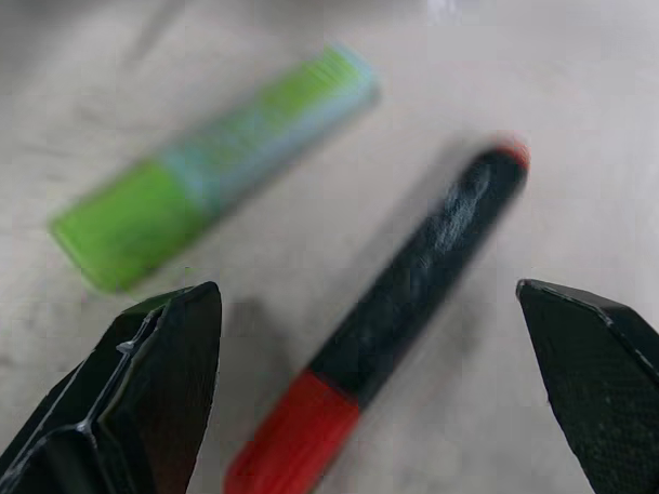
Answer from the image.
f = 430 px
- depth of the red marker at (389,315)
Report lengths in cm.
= 11.2
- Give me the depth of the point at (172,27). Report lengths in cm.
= 16.8
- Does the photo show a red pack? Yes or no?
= no
